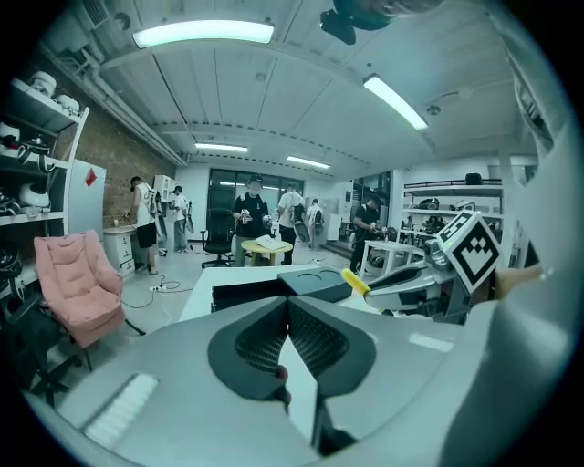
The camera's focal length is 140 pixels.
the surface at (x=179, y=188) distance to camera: 2.9 m.
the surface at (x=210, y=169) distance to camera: 4.1 m.
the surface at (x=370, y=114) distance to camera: 1.7 m.
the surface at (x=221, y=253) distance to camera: 2.2 m.
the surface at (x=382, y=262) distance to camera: 3.3 m.
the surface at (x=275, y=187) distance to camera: 5.0 m.
